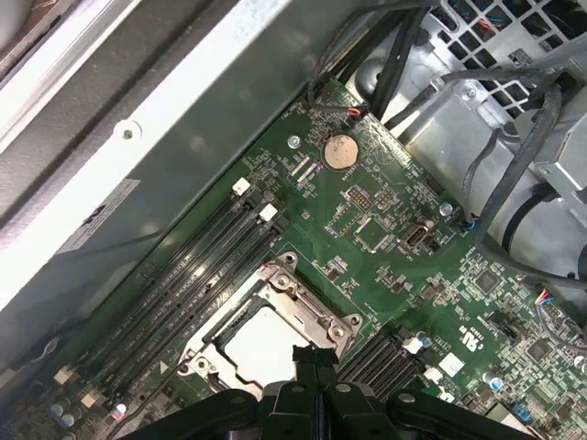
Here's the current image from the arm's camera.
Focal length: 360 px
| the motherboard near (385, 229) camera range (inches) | 8.8 |
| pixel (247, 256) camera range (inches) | 8.6 |
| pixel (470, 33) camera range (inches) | 7.8 |
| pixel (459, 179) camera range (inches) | 9.3 |
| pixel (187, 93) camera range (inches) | 2.7 |
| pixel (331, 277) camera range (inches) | 8.8 |
